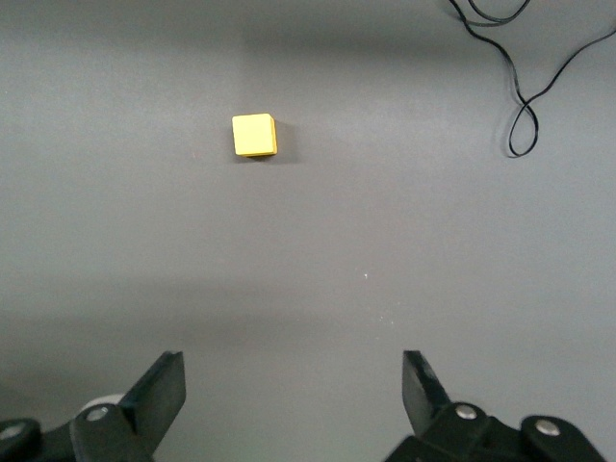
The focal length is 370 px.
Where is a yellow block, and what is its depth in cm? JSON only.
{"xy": [253, 130], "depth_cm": 48.5}
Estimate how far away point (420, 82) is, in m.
0.521
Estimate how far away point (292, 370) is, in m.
0.587
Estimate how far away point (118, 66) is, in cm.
52.8
